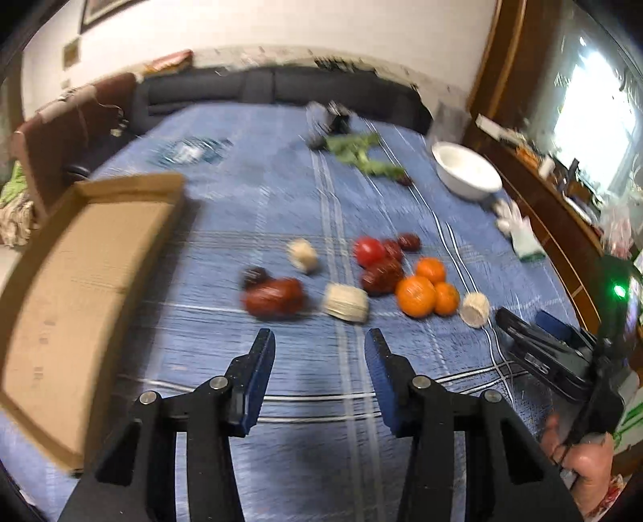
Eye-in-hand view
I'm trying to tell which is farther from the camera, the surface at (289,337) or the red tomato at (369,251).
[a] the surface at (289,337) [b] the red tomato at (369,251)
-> [b] the red tomato at (369,251)
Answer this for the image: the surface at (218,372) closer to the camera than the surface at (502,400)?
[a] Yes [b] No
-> [b] No
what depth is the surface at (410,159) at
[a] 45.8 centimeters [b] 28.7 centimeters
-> [a] 45.8 centimeters
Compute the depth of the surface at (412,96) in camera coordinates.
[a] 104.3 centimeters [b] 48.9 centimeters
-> [a] 104.3 centimeters
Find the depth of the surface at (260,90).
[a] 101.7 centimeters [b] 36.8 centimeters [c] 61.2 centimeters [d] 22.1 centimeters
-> [a] 101.7 centimeters
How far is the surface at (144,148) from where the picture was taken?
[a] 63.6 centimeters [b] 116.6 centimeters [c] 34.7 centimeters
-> [c] 34.7 centimeters
